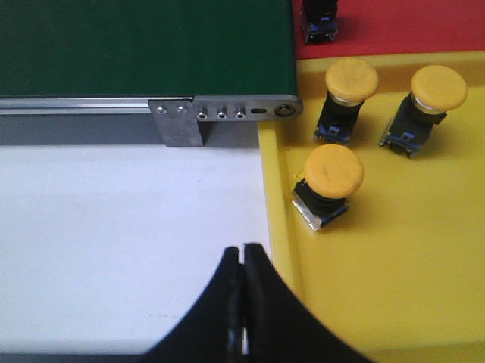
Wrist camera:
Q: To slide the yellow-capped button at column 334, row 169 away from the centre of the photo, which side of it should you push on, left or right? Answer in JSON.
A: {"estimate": "left"}
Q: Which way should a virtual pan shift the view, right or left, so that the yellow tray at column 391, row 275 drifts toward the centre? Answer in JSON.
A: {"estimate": "right"}
